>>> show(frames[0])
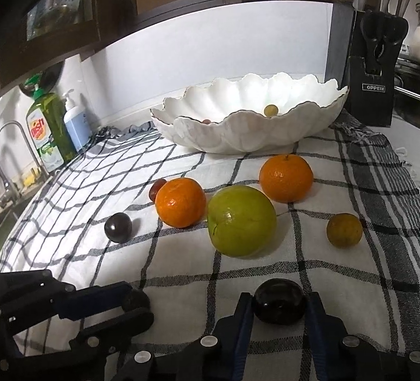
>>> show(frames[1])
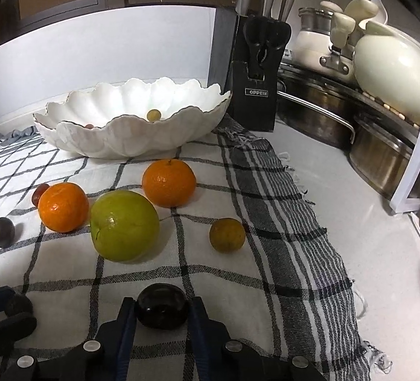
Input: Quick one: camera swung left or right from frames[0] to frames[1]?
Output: right
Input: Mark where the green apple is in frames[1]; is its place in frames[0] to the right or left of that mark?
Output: right
